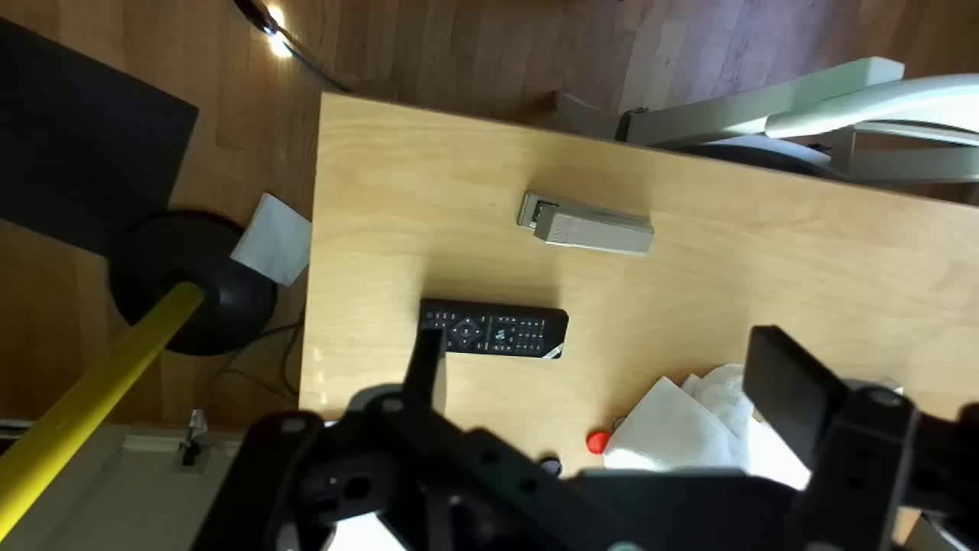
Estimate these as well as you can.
At its longest, the remote measures roughly 15.5 centimeters.
Given the remote and the red disc, the farther one from the lens is the red disc.
The remote is roughly 5.6 centimeters across.
